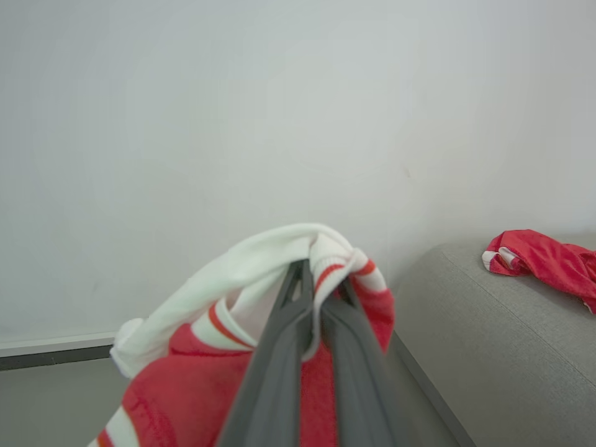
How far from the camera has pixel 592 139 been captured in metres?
0.81

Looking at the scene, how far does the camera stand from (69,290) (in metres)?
0.57

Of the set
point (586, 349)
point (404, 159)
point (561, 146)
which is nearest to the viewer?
point (586, 349)

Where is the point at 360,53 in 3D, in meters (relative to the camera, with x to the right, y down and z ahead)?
(0.108, -0.296, 0.530)

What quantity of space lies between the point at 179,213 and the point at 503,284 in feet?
1.96

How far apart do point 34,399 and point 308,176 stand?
682 mm

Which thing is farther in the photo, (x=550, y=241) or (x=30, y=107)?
(x=550, y=241)

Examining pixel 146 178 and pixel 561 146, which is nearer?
pixel 146 178

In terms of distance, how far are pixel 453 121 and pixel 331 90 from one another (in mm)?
299

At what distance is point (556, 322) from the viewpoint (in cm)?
43.8

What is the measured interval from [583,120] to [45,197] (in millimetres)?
1221

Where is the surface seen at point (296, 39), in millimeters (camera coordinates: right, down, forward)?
(-2, -294, 492)

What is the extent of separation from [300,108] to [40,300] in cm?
59.5

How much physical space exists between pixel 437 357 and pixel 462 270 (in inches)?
7.09

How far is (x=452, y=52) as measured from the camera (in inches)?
22.85

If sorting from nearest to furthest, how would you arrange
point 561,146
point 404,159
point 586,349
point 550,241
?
point 586,349 < point 550,241 < point 404,159 < point 561,146

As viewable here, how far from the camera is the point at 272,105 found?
20.73 inches

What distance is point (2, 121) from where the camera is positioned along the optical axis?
42.2 centimetres

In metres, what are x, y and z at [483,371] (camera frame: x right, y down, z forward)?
(0.309, 0.247, 0.478)

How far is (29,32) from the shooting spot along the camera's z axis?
39.0 centimetres

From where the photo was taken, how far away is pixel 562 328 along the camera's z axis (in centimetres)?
42.8

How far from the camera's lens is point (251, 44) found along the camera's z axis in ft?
1.56

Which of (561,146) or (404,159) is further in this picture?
(561,146)
